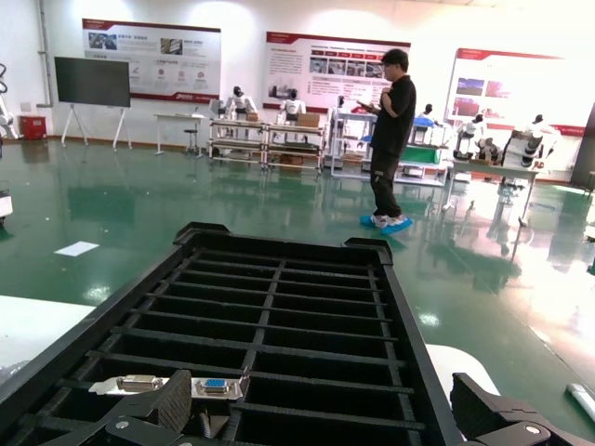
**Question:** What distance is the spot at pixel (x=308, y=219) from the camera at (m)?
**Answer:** The range from the camera to the spot at pixel (x=308, y=219) is 3.848 metres.

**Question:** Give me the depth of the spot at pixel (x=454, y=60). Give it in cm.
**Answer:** The camera is separated from the spot at pixel (x=454, y=60) by 607.2 centimetres.

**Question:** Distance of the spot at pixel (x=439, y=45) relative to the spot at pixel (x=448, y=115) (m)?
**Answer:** The distance separating the spot at pixel (x=448, y=115) and the spot at pixel (x=439, y=45) is roughly 1.156 metres.

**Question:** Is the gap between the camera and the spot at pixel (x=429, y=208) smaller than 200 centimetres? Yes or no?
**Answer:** no

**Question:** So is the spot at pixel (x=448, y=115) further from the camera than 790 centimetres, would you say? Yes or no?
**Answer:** no

